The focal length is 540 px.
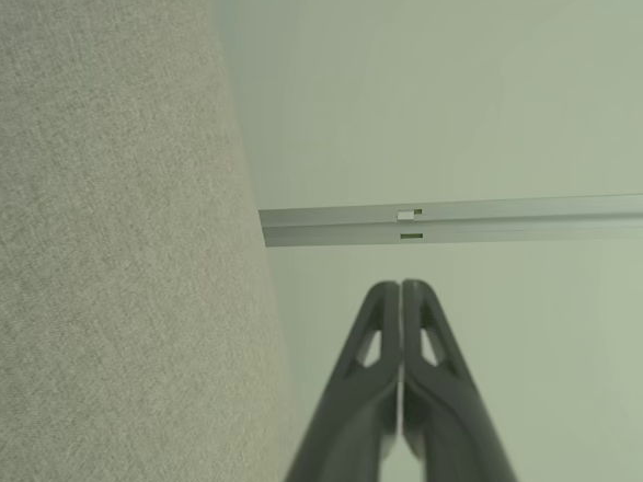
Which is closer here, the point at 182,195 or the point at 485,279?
the point at 182,195

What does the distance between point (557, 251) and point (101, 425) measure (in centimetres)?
64.2

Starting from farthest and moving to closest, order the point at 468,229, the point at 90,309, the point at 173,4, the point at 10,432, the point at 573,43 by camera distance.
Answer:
the point at 468,229
the point at 573,43
the point at 173,4
the point at 90,309
the point at 10,432

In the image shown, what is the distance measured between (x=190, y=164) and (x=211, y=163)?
3.5 cm

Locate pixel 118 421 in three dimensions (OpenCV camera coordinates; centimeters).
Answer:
(-8.6, 7.8, 23.5)

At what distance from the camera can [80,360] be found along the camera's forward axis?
214mm

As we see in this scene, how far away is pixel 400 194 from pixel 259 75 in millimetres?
232

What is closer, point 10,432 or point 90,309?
point 10,432

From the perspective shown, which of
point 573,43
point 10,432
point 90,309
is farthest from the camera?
point 573,43

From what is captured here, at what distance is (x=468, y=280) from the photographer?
75.9 centimetres

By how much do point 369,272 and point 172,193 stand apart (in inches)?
20.63

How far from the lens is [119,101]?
250 millimetres

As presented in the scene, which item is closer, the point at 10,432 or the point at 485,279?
the point at 10,432

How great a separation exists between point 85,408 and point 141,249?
3.03 inches

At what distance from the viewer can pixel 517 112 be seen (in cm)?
62.6

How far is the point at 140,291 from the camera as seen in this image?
0.256m

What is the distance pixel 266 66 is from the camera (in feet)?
2.197

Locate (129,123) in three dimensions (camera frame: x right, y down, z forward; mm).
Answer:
(-86, -53, 257)

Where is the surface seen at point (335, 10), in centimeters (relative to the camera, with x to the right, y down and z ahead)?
(1.8, -26.0, 61.6)

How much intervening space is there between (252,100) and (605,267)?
20.66 inches

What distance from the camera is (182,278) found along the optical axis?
0.298 meters

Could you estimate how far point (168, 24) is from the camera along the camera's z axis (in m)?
0.301

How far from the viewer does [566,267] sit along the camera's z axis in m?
0.716
